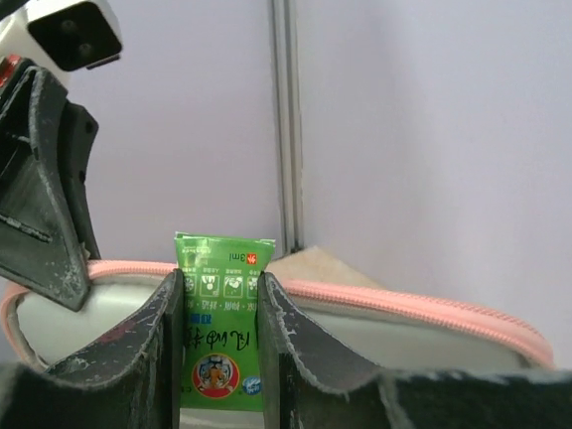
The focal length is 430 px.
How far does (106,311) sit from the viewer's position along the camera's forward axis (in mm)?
180

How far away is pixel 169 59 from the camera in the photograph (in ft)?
1.94

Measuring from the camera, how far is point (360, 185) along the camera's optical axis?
649 millimetres

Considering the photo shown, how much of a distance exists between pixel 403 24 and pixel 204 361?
0.49 m

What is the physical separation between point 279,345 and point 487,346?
0.344 feet

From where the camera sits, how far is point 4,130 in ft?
0.63

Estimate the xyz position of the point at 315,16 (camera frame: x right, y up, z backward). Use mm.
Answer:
(40, 282, -626)

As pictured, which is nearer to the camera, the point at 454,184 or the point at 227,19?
the point at 454,184

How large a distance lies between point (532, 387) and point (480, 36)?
1.573ft

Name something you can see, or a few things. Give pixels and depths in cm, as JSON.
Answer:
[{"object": "small green box", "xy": [219, 327], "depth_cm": 13.4}]

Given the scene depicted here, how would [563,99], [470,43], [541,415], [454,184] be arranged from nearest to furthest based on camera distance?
1. [541,415]
2. [563,99]
3. [470,43]
4. [454,184]

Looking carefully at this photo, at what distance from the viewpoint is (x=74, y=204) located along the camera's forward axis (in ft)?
0.69

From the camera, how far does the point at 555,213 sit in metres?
0.43

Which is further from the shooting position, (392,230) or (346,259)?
(346,259)

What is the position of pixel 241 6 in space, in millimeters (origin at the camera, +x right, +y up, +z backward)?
(-66, 304, -629)

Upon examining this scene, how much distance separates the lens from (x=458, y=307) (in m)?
0.16

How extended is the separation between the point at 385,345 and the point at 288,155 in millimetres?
602

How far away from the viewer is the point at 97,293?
182 mm
